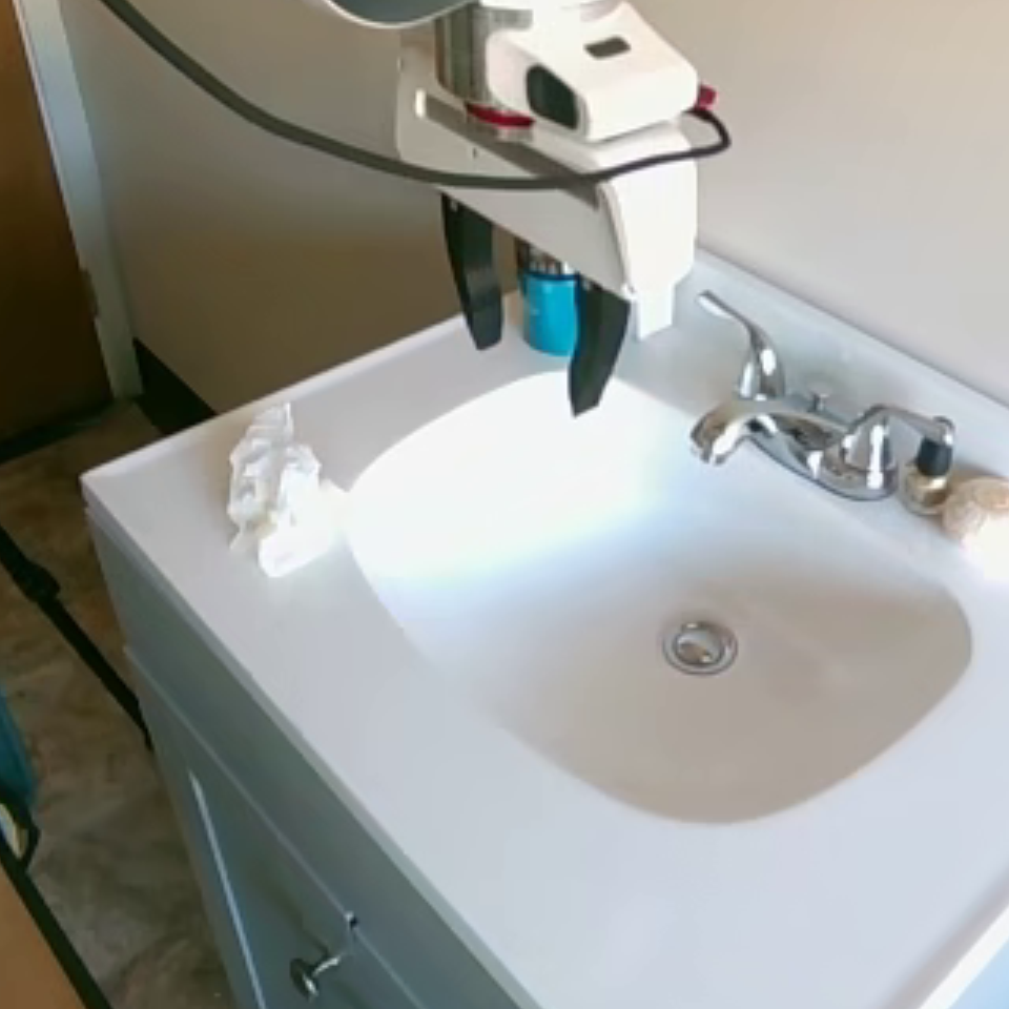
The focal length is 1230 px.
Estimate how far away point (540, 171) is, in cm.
58.6
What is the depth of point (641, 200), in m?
0.54
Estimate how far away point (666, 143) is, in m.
0.55
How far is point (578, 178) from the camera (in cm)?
56.6
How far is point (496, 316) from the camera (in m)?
0.70
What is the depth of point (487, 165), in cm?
61.3
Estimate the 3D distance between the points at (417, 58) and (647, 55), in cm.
14.2
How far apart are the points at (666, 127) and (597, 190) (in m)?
0.04
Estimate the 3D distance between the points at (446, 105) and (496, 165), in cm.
4.7
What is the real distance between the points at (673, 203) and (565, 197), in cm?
5.5
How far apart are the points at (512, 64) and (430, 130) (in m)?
0.12
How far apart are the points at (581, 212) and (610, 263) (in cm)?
2.7
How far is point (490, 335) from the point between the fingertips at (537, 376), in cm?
4.1
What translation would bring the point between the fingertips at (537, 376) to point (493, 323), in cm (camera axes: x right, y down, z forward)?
-2.7, -3.1, 1.5
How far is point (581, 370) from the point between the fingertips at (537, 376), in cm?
6.2
